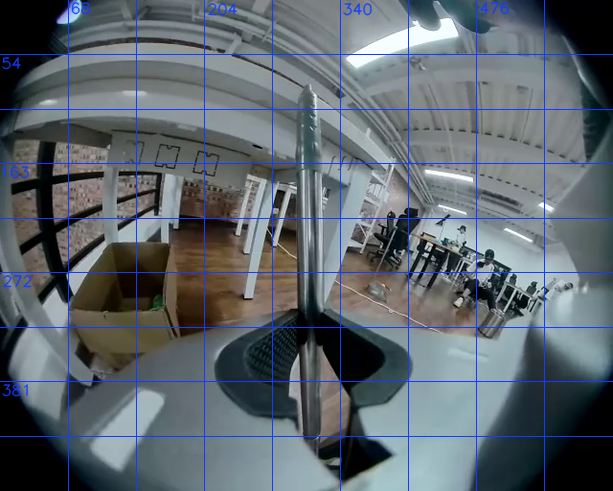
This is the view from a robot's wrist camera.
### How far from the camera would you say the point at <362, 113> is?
The camera is separated from the point at <362, 113> by 77.9 in.

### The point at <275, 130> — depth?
The range from the camera to the point at <275, 130> is 5.5 in.

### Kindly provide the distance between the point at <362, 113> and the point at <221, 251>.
The Euclidean distance from the point at <362, 113> to the point at <221, 251> measures 120.4 in.

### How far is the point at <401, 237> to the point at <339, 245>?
In the real scene, the point at <401, 237> and the point at <339, 245> are separated by 94.2 in, point to point.

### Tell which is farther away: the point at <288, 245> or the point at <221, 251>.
From the camera's viewpoint, the farther of the point at <288, 245> and the point at <221, 251> is the point at <288, 245>.

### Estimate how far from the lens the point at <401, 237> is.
The depth of the point at <401, 237> is 84.3 in.

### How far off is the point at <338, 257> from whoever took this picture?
The point at <338, 257> sits 10.9 in from the camera.

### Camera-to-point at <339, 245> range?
In this image, the depth of the point at <339, 245> is roughly 10.5 in.

